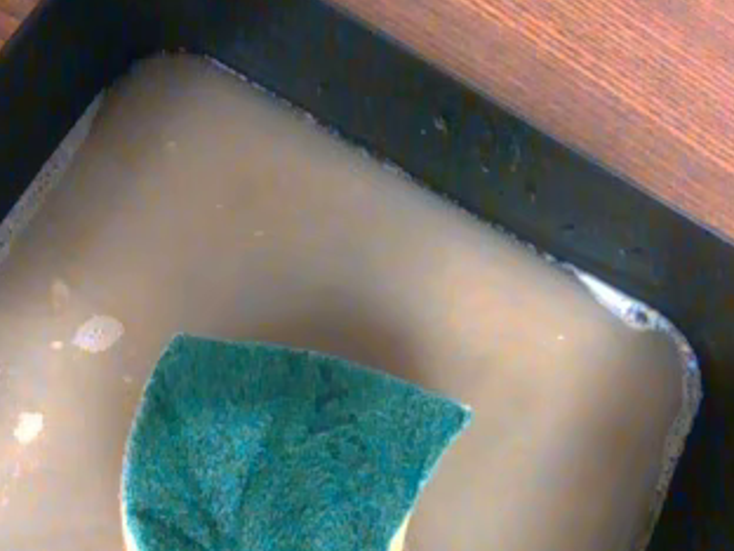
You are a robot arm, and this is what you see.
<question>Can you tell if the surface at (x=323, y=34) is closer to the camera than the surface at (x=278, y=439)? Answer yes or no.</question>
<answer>No.</answer>
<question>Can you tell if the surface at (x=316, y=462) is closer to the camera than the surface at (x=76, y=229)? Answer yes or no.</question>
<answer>Yes.</answer>
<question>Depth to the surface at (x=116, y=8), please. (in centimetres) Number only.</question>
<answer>18.5</answer>
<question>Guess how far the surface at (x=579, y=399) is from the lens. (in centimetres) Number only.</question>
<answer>20.0</answer>
